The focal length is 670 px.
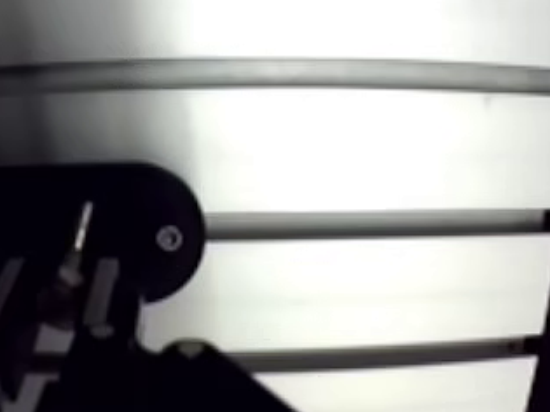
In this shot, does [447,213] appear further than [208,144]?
Yes

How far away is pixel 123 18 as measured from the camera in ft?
0.64

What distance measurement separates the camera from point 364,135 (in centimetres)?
21.4

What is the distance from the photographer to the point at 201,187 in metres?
0.21

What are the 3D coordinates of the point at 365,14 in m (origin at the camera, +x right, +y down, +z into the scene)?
(0.029, -0.060, 0.204)

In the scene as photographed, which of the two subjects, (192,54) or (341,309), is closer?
(192,54)

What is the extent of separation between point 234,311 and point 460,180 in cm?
8.8

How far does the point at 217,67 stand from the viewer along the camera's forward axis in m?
0.21

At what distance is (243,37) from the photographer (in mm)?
201

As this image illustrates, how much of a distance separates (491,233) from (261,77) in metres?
0.10

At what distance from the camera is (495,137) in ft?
0.72

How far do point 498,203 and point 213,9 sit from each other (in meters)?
0.12

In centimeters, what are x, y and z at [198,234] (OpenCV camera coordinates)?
(-2.3, 0.9, 20.4)

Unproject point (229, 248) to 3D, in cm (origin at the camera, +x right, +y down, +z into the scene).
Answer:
(-1.5, 1.4, 21.9)

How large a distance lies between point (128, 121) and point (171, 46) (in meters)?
0.03

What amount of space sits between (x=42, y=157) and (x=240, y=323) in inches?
3.39

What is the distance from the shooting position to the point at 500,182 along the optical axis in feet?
0.73

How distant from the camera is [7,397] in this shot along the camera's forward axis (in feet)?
0.45

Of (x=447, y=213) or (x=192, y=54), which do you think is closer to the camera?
(x=192, y=54)

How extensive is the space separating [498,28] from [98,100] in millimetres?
133

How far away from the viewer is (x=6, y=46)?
0.633 ft
